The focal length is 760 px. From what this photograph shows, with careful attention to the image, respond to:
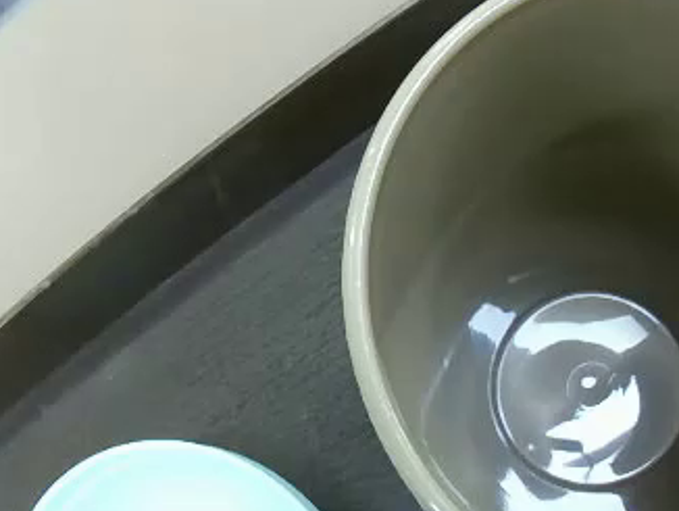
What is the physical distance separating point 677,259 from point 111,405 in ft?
0.657

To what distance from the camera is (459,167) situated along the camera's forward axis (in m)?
0.119

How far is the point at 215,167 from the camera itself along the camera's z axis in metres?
0.259

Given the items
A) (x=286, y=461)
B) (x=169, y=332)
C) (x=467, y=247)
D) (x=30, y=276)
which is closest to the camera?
(x=467, y=247)

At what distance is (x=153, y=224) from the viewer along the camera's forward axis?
0.261m

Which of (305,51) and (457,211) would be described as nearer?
(457,211)

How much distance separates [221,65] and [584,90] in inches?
8.07

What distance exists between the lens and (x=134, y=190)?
0.956 feet

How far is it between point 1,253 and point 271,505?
0.591ft

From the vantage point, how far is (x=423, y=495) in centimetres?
7.9

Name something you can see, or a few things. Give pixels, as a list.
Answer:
- tall tan-brown cup [677,311]

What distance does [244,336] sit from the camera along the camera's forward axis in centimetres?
26.2

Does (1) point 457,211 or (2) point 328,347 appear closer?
(1) point 457,211

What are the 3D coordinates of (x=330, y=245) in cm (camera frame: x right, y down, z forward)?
(-0.3, -0.4, 26.3)

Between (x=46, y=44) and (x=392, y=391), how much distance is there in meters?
0.300

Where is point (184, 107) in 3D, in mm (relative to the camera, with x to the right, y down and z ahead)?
(-63, -60, 296)

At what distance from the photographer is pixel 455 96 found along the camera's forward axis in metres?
0.101

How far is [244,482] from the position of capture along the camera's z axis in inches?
7.62
